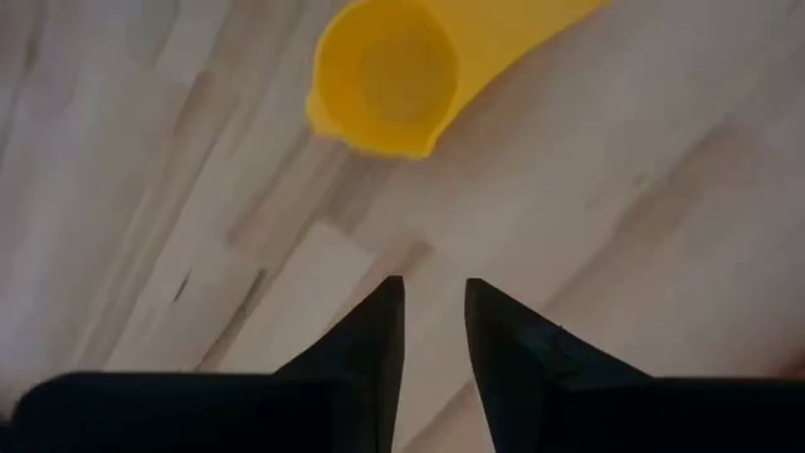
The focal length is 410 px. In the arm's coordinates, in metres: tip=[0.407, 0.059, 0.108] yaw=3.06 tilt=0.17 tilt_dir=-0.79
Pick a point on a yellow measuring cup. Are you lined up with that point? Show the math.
Yellow measuring cup: at (411, 54)
Going straight down, the gripper lands at: (452, 215)
Gap right in the image ≈ -0.019 m
Gap up in the image ≈ 0.078 m
Image right, in the arm's axes = (cos(yaw), sin(yaw)) = (cos(3.06), sin(3.06)) = (-0.997, 0.082)
Image up, in the arm's axes = (-sin(yaw), cos(yaw)) = (-0.082, -0.997)
Move = gap right × image right + gap up × image up = -0.019 × (-0.997, 0.082) + 0.078 × (-0.082, -0.997) = (0.013, -0.079) m
New position = tip + move = (0.407, 0.059) + (0.013, -0.079) = (0.420, -0.020) m
Length of the move = √(0.013² + (-0.079)²) = 0.080 m
Lined up (within 0.02 m)? 0.080 ≥ 0.02, so no
